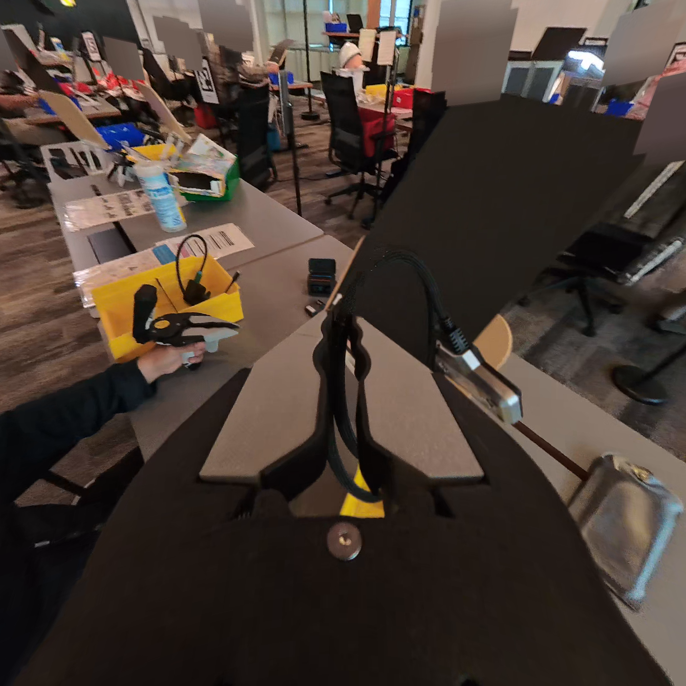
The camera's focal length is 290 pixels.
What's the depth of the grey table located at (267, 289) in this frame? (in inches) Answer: 33.3
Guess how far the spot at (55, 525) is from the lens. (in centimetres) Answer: 44.6
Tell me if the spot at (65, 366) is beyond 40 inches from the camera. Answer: yes
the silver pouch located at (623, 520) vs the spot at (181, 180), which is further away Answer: spot at (181, 180)
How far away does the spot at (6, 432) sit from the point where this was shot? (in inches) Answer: 18.9
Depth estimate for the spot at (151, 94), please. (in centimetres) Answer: 129.3
